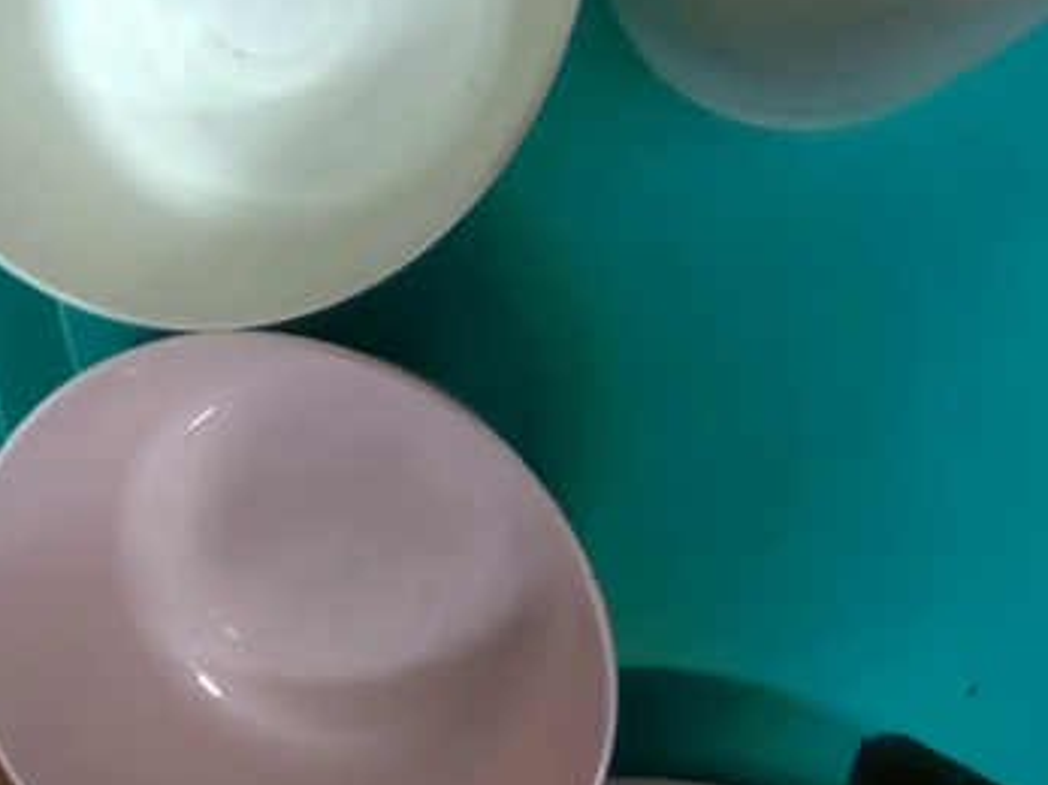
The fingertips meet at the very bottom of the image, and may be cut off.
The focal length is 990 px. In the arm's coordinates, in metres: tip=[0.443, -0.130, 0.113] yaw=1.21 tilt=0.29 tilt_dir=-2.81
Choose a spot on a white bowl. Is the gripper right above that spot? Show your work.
White bowl: at (206, 73)
Going straight down, the gripper lands at: (474, 481)
Offset right in the image ≈ -0.054 m
Offset up in the image ≈ 0.077 m
Image right, in the arm's axes = (cos(yaw), sin(yaw)) = (cos(1.21), sin(1.21)) = (0.353, 0.936)
Image up, in the arm's axes = (-sin(yaw), cos(yaw)) = (-0.936, 0.353)
Move = offset right * image right + offset up * image up = -0.054 * (0.353, 0.936) + 0.077 * (-0.936, 0.353) = (-0.091, -0.023) m
Goal = tip + move = (0.443, -0.130) + (-0.091, -0.023) = (0.352, -0.153) m
Length of the move = sqrt((-0.091)^2 + (-0.023)^2) = 0.094 m
Lined up (within 0.02 m)? 0.094 >= 0.02, so no
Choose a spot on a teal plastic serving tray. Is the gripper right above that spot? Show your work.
Teal plastic serving tray: at (904, 366)
Going straight down, the gripper lands at: (474, 481)
Offset right in the image ≈ 0.079 m
Offset up in the image ≈ 0.025 m
Image right, in the arm's axes = (cos(yaw), sin(yaw)) = (cos(1.21), sin(1.21)) = (0.353, 0.936)
Image up, in the arm's axes = (-sin(yaw), cos(yaw)) = (-0.936, 0.353)
Move = offset right * image right + offset up * image up = 0.079 * (0.353, 0.936) + 0.025 * (-0.936, 0.353) = (0.004, 0.083) m
Goal = tip + move = (0.443, -0.130) + (0.004, 0.083) = (0.447, -0.047) m
Length of the move = sqrt(0.004^2 + 0.083^2) = 0.083 m
Lined up (within 0.02 m)? 0.083 >= 0.02, so no
